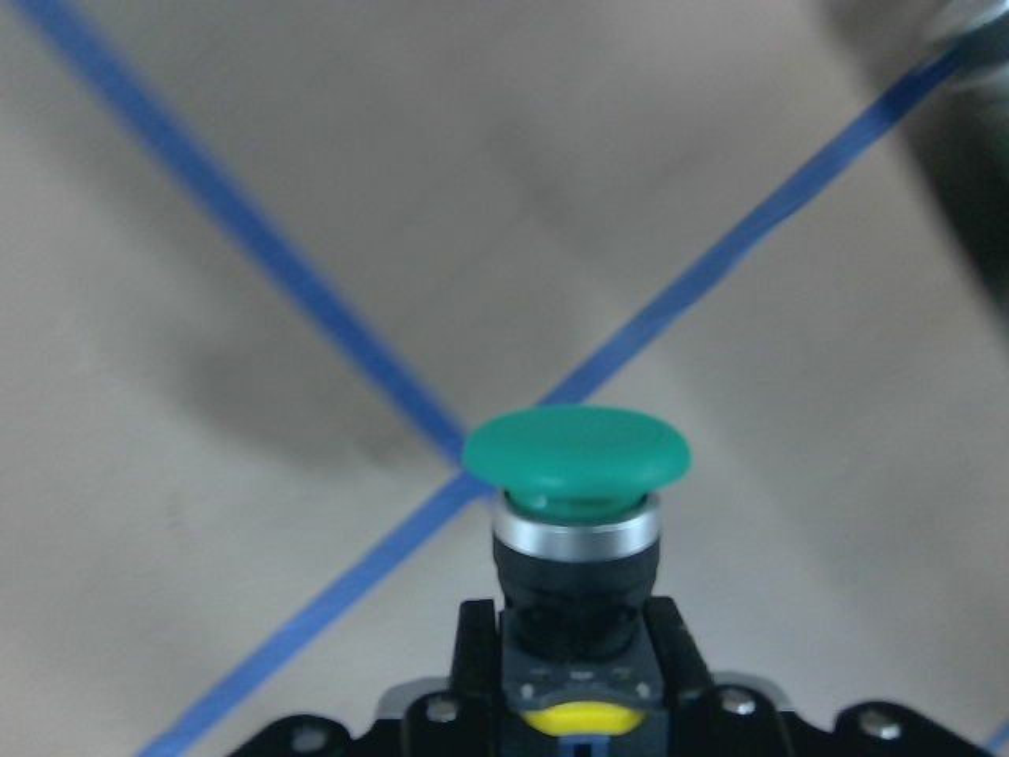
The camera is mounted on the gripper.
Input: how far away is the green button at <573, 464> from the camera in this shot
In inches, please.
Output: roughly 5.1 inches
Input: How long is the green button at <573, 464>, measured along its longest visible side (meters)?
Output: roughly 0.043 meters
